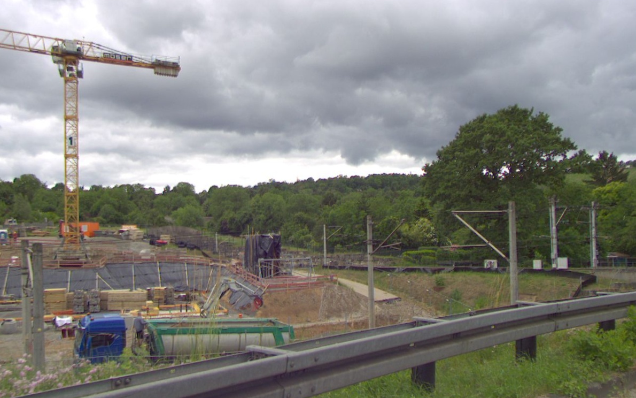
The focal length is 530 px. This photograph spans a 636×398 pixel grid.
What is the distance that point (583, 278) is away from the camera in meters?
48.6

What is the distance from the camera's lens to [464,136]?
75866mm

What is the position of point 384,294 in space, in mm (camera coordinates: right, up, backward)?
(6771, -9664, -56650)

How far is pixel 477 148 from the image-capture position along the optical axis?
66.7 m

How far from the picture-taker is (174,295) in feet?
180

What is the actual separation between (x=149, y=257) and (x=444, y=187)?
1568 inches

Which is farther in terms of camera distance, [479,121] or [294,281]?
[479,121]

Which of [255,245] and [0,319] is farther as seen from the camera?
[255,245]

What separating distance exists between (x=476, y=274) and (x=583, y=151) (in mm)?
24348

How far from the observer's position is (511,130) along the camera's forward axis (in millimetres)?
64197

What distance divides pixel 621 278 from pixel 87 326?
43332mm

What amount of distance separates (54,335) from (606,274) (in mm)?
46055

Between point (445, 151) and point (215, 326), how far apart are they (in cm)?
5229

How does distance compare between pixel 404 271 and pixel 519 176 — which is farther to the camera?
pixel 519 176

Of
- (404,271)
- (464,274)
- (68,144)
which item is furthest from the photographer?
(68,144)

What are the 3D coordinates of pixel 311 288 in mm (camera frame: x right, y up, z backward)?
(-721, -8470, -52227)

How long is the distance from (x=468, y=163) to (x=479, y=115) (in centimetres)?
1182

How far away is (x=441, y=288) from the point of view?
55.2 m

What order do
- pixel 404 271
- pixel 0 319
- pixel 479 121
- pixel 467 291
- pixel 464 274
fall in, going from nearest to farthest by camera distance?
1. pixel 0 319
2. pixel 467 291
3. pixel 464 274
4. pixel 404 271
5. pixel 479 121

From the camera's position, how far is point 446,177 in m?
70.6

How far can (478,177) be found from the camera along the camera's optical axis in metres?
81.1

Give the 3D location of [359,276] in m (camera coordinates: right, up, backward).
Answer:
(4.83, -8.99, -64.40)

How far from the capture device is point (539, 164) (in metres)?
67.7
